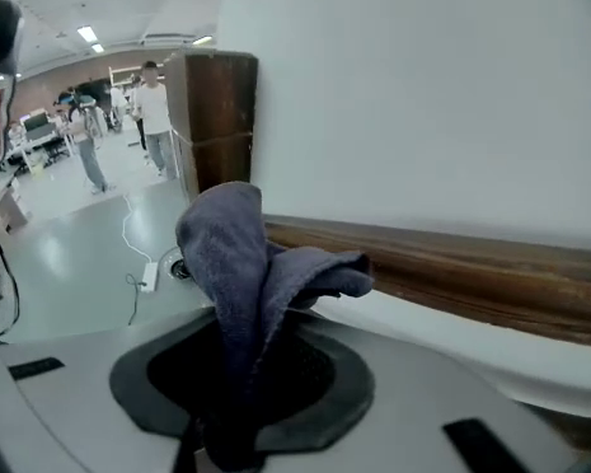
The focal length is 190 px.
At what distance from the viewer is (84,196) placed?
1.545m

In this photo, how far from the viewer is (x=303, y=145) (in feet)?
0.990

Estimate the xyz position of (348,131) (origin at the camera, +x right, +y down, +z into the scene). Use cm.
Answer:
(7.6, -13.7, 23.6)

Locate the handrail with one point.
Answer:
(482, 274)

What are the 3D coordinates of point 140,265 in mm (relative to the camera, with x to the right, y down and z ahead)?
(-1232, 264, 1234)

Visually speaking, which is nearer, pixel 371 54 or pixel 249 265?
pixel 249 265

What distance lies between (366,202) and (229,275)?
23.0 centimetres

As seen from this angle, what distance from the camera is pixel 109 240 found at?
4.203 feet

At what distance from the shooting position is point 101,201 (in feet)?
5.119

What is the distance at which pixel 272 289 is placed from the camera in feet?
0.315

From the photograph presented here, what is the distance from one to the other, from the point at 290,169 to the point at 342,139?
0.126 metres

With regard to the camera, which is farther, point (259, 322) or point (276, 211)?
point (276, 211)

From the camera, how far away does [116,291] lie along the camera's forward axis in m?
1.033

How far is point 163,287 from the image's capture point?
1.174 m

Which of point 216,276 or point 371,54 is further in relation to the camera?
point 371,54

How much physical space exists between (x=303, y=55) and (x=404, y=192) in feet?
0.789

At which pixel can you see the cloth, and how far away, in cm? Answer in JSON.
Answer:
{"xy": [251, 265], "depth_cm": 9.5}

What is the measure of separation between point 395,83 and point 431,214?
15.0 centimetres

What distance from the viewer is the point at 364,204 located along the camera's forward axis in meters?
0.269
